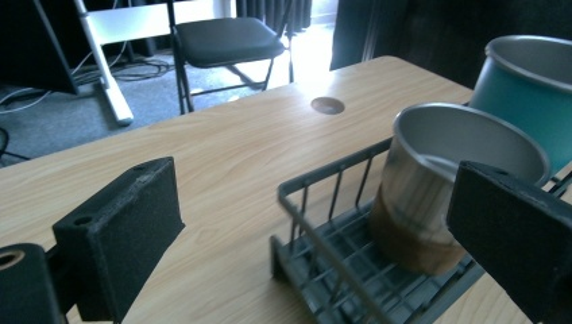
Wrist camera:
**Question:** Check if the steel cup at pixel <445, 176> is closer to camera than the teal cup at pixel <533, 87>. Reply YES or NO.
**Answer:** YES

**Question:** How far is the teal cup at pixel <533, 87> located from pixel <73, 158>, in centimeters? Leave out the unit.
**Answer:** 40.8

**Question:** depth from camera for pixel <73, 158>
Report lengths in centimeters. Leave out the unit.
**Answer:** 32.2

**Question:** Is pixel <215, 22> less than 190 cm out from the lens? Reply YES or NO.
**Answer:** YES

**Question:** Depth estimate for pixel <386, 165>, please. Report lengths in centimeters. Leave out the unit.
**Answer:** 18.0

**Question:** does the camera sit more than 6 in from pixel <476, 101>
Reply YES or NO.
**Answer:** YES

